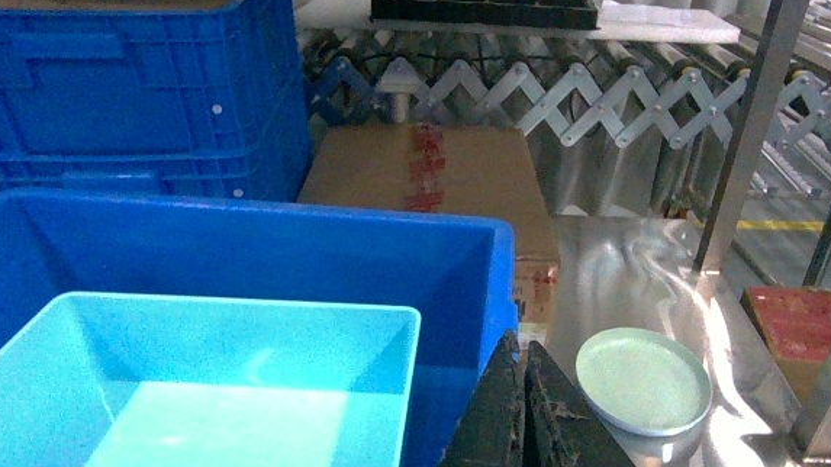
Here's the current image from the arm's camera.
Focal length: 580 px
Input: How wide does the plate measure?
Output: About 18.3 cm
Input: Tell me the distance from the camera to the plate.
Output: About 81.6 cm
